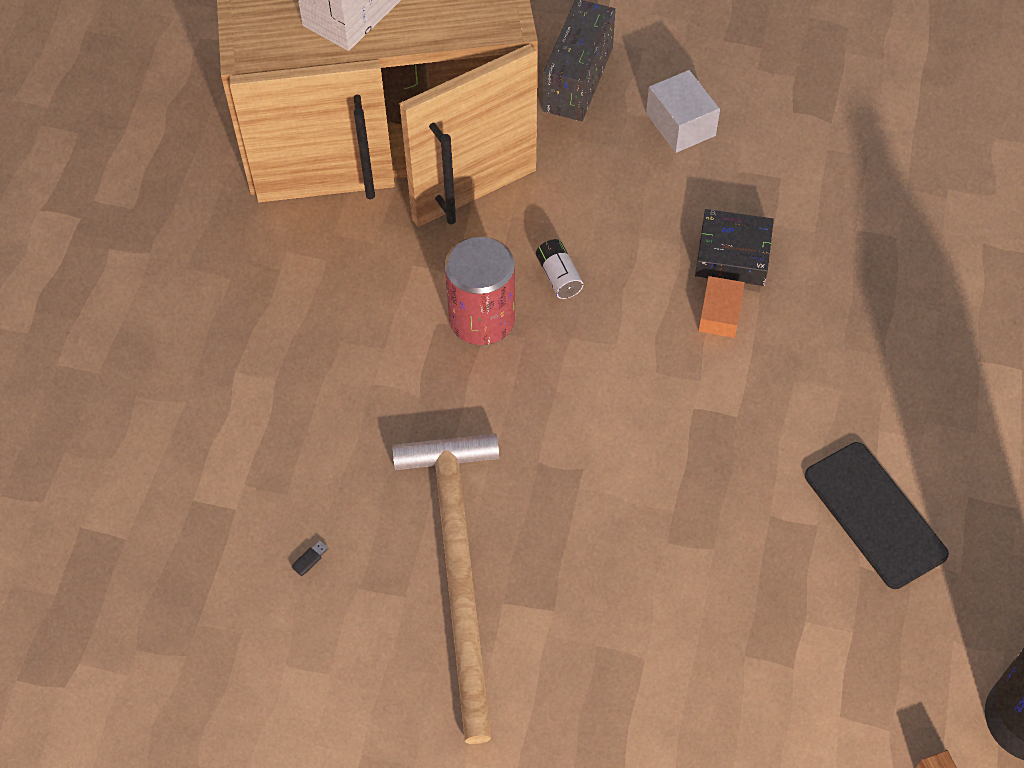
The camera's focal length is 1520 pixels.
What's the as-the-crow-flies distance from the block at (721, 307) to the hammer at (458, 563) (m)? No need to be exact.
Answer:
About 0.4 meters
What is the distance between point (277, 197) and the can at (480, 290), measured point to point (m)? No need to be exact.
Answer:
About 0.3 meters
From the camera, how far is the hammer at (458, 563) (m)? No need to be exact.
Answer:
About 1.5 meters
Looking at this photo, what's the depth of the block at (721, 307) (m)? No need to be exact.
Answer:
About 1.7 meters
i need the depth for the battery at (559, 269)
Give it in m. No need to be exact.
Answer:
About 1.7 meters
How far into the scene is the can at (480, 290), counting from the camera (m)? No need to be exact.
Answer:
About 1.6 meters
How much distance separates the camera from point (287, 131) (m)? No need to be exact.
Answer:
About 1.7 meters
